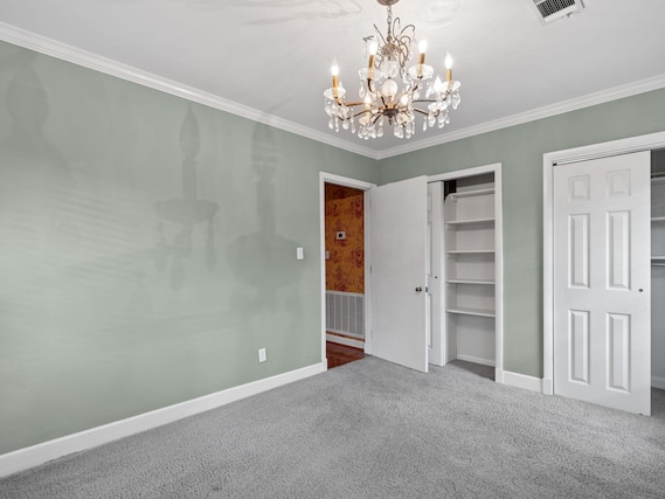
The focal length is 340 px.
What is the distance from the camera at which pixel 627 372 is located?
2.74m

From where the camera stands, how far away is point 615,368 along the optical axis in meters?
2.80

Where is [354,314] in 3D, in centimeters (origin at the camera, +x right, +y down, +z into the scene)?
(31, 91, 480)

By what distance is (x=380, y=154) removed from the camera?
4.44 meters

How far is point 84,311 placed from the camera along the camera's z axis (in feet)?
7.39

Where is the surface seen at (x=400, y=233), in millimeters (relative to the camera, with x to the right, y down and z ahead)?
(767, -185, 3905)

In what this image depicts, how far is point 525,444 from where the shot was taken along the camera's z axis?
2.29m

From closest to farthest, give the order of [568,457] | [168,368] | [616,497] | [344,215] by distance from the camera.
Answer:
1. [616,497]
2. [568,457]
3. [168,368]
4. [344,215]

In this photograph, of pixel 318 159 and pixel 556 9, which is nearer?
pixel 556 9

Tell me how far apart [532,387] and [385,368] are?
55.6 inches

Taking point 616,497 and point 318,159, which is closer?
point 616,497

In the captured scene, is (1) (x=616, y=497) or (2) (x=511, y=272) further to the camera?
(2) (x=511, y=272)

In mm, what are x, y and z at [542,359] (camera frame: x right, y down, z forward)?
(1923, 1006, 3150)

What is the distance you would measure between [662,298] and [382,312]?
265 cm

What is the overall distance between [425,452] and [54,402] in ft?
7.73

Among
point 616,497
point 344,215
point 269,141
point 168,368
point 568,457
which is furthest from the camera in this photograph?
point 344,215

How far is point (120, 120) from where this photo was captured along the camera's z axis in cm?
243

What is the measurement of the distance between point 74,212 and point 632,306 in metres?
4.12

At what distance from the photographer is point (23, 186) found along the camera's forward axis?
2061mm

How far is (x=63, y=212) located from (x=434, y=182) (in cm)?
344

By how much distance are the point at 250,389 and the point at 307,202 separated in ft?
6.16

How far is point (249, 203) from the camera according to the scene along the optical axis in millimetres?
3114

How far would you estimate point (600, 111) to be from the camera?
2894 millimetres
